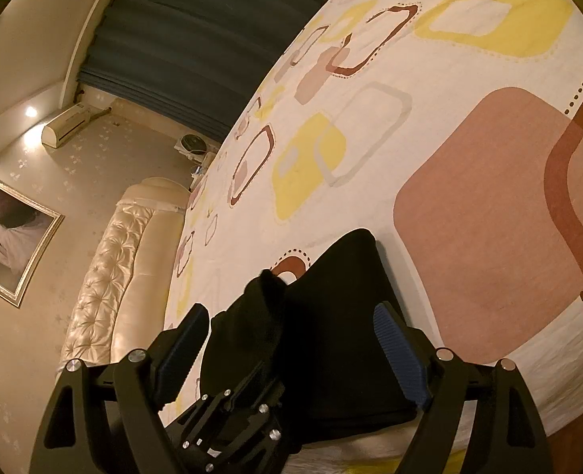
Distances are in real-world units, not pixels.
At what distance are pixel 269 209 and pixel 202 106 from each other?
285.5 cm

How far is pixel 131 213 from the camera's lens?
5.056ft

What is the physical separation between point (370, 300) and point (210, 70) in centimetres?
308.8

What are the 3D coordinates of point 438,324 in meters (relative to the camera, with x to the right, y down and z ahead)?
(0.104, 0.062, 0.143)

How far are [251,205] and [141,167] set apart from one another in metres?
2.317

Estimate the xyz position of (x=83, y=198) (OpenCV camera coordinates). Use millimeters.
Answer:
(-1864, -348, 1579)

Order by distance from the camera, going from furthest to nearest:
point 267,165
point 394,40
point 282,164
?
1. point 267,165
2. point 282,164
3. point 394,40

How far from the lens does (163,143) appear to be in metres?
2.640

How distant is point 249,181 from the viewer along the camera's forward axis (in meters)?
0.648

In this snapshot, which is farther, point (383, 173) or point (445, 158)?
point (383, 173)

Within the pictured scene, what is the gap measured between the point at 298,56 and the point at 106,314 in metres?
1.563

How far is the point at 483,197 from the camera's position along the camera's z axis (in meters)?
0.141

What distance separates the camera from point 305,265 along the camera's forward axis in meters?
0.306

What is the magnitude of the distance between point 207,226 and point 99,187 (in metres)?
1.741

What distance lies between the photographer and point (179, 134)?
2840mm

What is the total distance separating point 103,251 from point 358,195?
5.389 feet

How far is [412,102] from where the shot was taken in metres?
0.231

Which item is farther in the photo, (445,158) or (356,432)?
(445,158)

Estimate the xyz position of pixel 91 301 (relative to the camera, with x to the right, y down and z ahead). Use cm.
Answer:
(-113.1, 36.2, 100.4)

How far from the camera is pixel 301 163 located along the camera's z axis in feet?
1.366

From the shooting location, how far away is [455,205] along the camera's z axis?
0.161 meters

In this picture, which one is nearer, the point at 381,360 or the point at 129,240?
the point at 381,360

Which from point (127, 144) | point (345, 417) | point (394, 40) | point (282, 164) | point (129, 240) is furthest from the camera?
point (127, 144)
